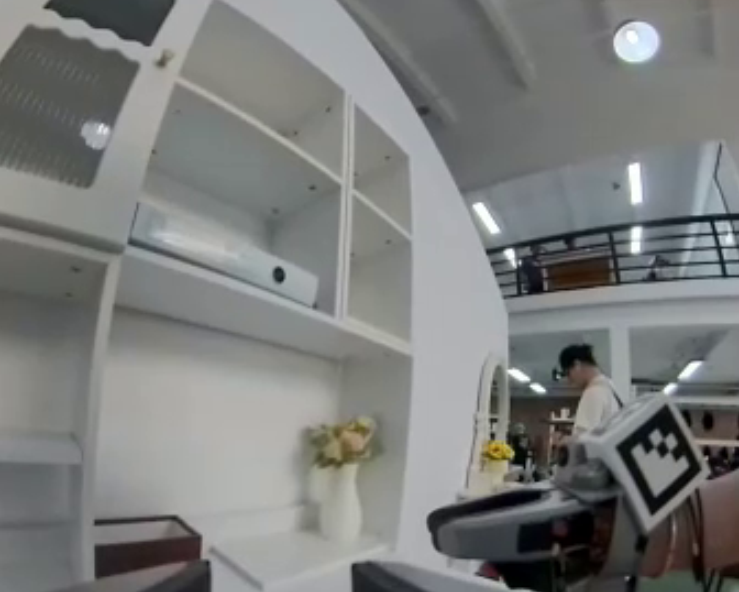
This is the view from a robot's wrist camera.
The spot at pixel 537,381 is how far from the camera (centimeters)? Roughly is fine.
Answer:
Maybe 534 cm.
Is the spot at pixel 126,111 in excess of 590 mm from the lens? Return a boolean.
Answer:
False
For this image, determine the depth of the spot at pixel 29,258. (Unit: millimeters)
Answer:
Somewhere near 287 mm.
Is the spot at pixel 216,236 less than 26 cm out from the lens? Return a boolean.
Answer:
False
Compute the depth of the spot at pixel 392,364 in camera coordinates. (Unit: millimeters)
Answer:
Roughly 874 mm.
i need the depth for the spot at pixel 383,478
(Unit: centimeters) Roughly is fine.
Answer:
77 cm or so.
